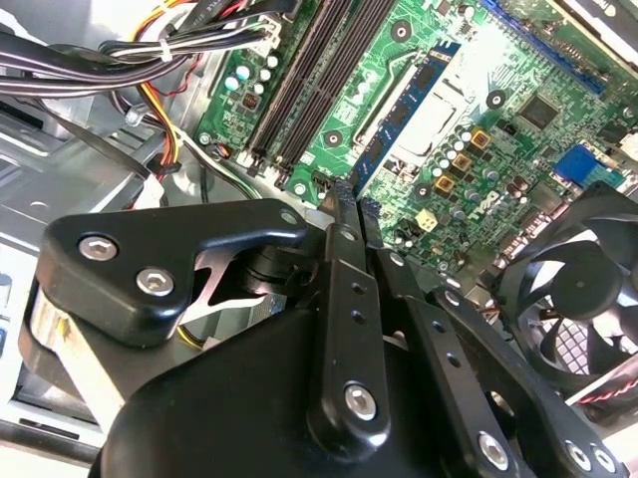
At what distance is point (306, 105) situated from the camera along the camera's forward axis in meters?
0.244

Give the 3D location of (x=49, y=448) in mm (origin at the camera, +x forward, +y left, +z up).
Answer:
(182, 125, -99)

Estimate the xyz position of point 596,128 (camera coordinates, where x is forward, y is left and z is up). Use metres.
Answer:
(0.257, -0.183, 0.071)

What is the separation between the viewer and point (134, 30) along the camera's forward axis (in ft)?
0.730

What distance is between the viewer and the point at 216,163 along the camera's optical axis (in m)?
0.267

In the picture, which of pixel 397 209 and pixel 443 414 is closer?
pixel 443 414

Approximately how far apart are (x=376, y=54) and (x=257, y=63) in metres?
0.070

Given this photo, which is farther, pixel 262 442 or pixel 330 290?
pixel 330 290

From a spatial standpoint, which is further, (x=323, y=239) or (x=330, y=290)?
(x=323, y=239)

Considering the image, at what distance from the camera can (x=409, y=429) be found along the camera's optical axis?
7.0 cm

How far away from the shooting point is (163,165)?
0.239m

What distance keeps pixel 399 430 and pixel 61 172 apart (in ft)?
0.581

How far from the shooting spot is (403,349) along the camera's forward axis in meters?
0.091

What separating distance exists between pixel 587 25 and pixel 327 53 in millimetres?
127

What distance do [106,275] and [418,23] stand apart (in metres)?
0.223

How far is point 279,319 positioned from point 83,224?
4.3cm

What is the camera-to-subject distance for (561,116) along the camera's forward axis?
0.828 feet

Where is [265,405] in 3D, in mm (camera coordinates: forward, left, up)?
(63, 8, -27)

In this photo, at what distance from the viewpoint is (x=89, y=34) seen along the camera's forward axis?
246 mm

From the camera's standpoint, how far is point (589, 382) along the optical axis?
178mm

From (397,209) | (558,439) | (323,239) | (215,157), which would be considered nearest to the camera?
(558,439)

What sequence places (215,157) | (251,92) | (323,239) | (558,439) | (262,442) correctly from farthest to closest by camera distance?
(215,157)
(251,92)
(323,239)
(558,439)
(262,442)

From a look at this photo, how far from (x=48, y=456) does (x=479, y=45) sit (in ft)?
1.025
